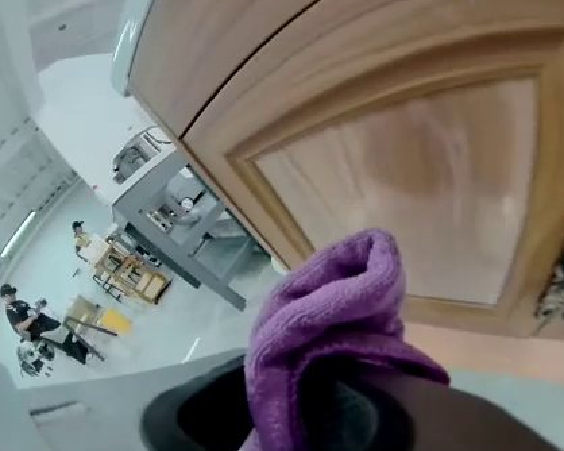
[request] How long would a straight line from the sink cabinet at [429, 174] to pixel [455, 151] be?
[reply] roughly 19mm
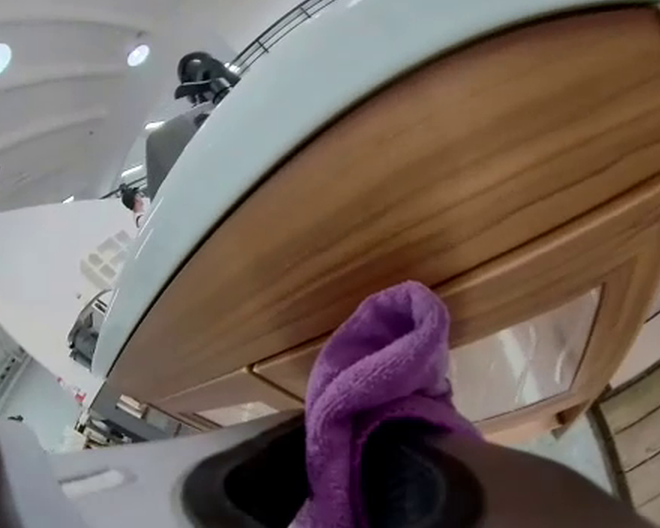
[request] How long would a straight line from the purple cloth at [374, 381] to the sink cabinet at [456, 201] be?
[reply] roughly 73mm
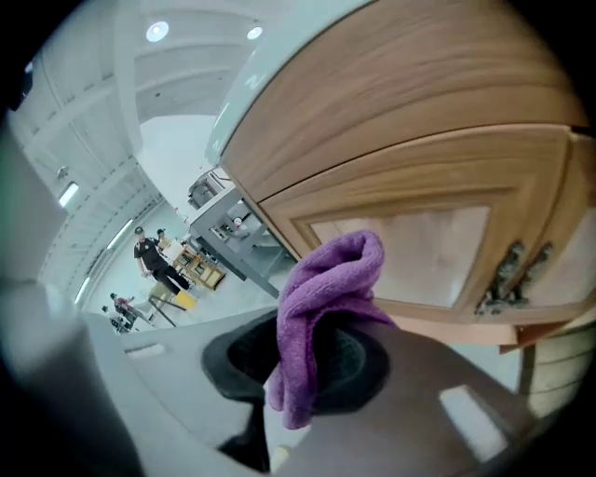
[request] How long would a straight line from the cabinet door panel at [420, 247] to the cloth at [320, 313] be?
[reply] roughly 124mm
